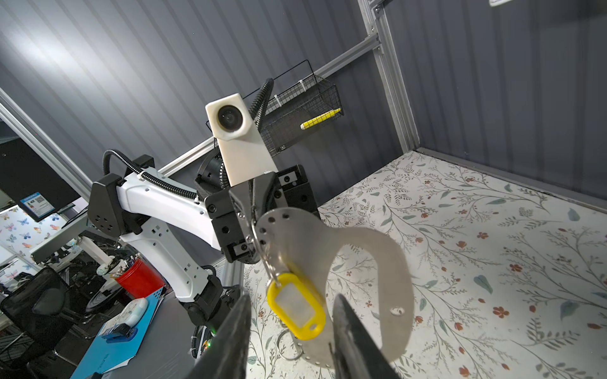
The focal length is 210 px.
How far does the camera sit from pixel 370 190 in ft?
2.321

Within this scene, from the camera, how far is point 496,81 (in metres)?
0.444

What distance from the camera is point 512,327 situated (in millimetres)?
297

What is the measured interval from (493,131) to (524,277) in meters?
0.328

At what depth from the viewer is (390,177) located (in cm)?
70.7

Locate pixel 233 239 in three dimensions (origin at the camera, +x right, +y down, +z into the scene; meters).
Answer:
(-0.057, 0.050, 0.205)

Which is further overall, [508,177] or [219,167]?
[508,177]

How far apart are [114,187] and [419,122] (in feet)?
2.779

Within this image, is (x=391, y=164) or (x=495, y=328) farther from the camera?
(x=391, y=164)

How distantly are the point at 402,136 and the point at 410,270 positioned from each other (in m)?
0.531

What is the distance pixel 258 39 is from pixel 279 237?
0.680 m

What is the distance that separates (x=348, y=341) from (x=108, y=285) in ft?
4.990

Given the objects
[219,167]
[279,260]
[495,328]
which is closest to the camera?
[279,260]

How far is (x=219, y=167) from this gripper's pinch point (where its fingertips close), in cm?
21.1

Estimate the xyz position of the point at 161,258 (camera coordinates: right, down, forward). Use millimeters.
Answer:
(-261, 139, 425)

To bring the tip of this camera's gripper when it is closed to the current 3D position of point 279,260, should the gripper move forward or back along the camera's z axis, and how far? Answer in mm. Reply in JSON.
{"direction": "forward", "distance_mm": 17}

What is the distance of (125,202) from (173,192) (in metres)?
0.083

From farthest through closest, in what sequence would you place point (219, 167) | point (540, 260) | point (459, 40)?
1. point (459, 40)
2. point (540, 260)
3. point (219, 167)

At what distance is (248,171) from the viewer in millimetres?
215

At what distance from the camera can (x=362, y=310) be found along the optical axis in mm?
418

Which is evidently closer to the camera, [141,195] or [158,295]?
[141,195]

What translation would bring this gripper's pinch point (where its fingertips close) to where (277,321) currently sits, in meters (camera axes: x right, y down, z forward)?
(-0.033, 0.247, 0.400)

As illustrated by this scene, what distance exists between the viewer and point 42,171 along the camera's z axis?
2.149 feet

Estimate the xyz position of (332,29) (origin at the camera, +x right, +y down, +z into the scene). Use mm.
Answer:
(125, -447, 656)

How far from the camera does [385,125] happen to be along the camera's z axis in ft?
2.591

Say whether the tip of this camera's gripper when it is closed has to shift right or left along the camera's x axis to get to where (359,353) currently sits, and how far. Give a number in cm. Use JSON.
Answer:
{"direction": "right", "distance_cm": 2.1}

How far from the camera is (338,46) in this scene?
2.210ft
